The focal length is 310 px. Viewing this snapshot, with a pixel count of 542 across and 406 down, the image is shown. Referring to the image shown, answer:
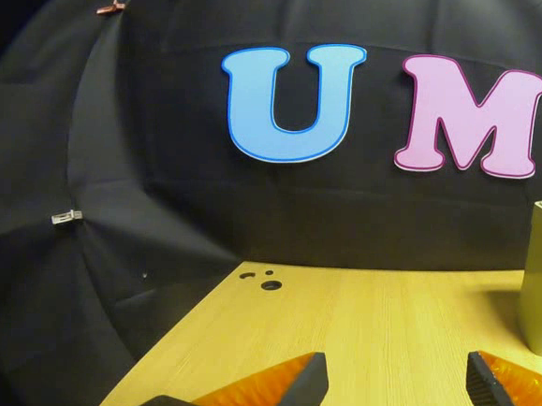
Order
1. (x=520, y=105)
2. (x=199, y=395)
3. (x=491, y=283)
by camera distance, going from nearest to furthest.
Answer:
(x=199, y=395)
(x=520, y=105)
(x=491, y=283)

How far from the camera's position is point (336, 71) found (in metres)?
0.620

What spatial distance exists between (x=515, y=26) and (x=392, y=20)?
309 mm

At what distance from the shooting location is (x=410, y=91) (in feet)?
1.911

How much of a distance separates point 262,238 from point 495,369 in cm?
77.1

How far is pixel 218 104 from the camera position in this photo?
72.6 centimetres

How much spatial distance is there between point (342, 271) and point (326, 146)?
396 millimetres

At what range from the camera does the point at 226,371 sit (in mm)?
439

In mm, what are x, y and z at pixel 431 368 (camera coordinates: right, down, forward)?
(227, 306, 369)

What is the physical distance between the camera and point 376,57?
587 millimetres

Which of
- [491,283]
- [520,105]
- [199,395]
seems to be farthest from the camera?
[491,283]

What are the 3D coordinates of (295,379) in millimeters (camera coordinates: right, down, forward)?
(2, 87, 115)

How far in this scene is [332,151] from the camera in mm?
678

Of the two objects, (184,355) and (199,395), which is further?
(184,355)

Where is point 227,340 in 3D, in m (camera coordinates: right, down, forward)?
(-0.110, 0.288, 0.540)

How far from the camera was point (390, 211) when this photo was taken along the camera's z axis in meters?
0.686

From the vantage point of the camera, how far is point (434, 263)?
692 mm

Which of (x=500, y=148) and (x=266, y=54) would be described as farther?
(x=266, y=54)

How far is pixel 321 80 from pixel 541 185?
610 mm

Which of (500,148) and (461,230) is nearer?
(500,148)

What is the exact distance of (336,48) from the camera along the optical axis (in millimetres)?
607

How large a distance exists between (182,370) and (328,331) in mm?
303

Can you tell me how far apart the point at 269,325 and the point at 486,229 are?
0.582 metres
